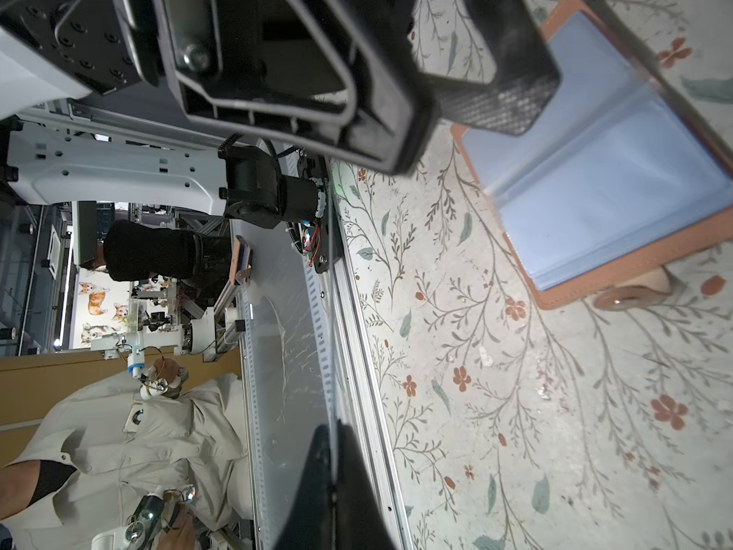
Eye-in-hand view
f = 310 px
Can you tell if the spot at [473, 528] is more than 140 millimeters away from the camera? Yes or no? yes
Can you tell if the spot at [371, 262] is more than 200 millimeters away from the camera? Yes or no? yes
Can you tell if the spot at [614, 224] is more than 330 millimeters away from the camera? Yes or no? no
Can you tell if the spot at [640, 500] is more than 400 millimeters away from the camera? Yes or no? no
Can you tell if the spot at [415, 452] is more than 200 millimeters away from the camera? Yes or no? yes
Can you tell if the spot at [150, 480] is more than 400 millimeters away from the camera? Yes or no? yes
